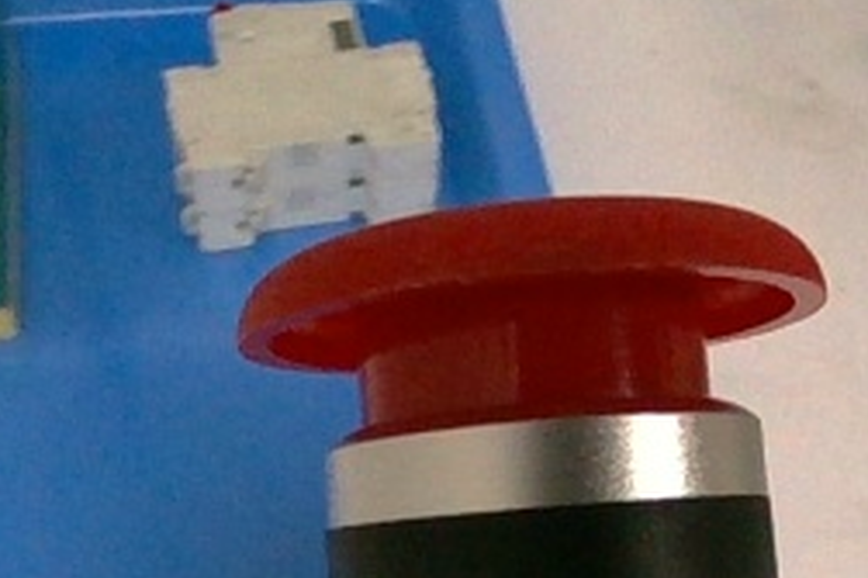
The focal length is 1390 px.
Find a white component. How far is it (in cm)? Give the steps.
Pixel: (312, 126)
Edge pixels: (174, 135), (435, 102)
Apparent size = sqrt((435 - 174)**2 + (135 - 102)**2) = 263 px
Physical size ~ 7.7 cm
Depth = focal length * physical size / apparent size = 1390 * 7.7 / 263 = 40.7 cm
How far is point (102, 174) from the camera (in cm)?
43.4
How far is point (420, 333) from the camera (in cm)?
8.5
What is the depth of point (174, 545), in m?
0.370
